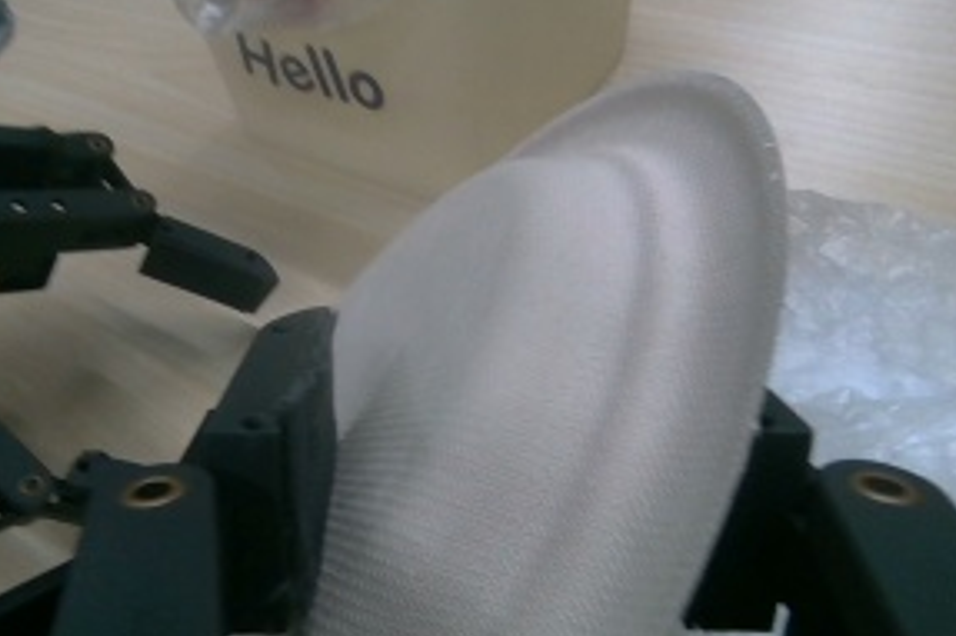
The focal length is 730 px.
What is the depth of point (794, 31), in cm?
31.8
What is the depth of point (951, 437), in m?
0.183
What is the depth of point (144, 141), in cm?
33.5
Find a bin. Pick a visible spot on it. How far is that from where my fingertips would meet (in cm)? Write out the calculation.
Where the fingertips would meet: at (462, 352), depth: about 11.2 cm
Bin: at (451, 24), depth: about 21.7 cm
Ahead = object depth - fingertip depth = 21.7 - 11.2 = 10.5 cm
Right of the fingertips: about 0.5 cm
Down from the fingertips: about -9.2 cm
Total distance = sqrt(ahead^2 + right^2 + down^2) = sqrt(10.5^2 + 0.5^2 + (-9.2)^2) = 14.0 cm
